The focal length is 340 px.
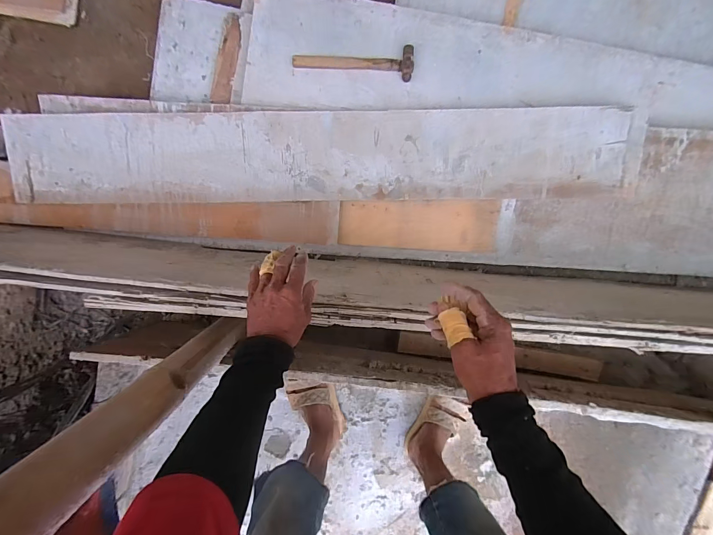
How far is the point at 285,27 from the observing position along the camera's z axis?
824 mm

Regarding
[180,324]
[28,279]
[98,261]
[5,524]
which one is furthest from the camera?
[180,324]

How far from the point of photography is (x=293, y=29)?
0.826 meters

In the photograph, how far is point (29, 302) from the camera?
95.3 centimetres

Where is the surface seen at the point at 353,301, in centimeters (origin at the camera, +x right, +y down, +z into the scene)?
(-0.6, 5.9, 57.9)

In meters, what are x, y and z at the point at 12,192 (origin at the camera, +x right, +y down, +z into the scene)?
(-0.896, -0.195, 0.866)

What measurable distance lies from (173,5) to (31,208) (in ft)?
2.099

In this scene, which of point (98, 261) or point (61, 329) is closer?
point (98, 261)

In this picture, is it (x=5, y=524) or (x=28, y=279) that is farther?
(x=28, y=279)

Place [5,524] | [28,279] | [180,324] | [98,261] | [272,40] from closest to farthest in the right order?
[5,524]
[28,279]
[98,261]
[272,40]
[180,324]

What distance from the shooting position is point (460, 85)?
2.808 ft

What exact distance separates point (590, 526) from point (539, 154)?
2.464ft

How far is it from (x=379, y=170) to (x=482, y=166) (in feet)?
0.809

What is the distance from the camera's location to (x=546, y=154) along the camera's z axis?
0.819 meters

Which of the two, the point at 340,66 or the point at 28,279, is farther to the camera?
the point at 340,66

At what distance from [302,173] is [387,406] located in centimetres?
65.4

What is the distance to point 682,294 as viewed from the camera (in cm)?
100.8

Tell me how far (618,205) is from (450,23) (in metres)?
0.618

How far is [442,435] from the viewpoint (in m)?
0.848

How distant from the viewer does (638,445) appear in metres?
0.973

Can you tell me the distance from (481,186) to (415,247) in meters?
0.221

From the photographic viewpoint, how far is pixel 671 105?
91.1 cm

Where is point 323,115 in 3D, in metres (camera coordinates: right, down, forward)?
(-0.079, -0.359, 0.807)
